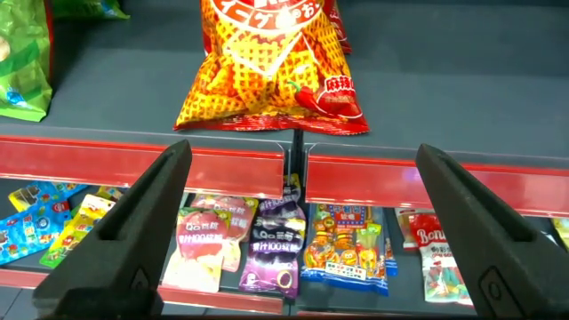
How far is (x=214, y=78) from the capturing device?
0.205m

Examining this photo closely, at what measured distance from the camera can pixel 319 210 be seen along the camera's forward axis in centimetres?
61.1

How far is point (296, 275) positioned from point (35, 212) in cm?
57.7

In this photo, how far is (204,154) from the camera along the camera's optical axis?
23.2cm

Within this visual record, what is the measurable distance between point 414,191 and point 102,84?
0.302 m

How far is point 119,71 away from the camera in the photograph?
298mm

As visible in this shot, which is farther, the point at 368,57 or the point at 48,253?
the point at 48,253

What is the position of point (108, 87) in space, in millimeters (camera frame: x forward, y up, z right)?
(282, 77, -170)

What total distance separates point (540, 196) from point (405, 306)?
386 millimetres

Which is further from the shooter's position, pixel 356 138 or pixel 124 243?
pixel 356 138

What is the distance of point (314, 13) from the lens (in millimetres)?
204

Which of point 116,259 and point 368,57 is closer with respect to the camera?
point 116,259

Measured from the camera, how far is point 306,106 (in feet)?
0.719

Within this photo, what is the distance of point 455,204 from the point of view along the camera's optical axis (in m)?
0.097

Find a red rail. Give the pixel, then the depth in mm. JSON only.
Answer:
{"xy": [222, 169], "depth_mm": 235}

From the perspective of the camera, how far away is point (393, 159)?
0.737ft

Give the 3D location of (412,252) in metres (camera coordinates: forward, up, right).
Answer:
(0.588, -0.173, 0.259)

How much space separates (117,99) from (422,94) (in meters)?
0.285
